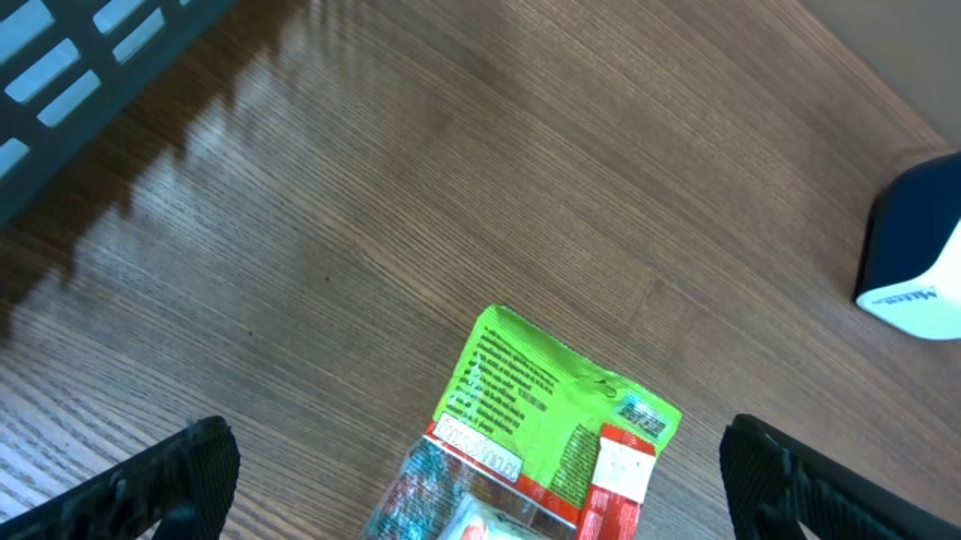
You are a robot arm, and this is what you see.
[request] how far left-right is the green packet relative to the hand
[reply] Right: 2.7 cm.
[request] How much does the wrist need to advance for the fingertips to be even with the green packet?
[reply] 12.8 cm.
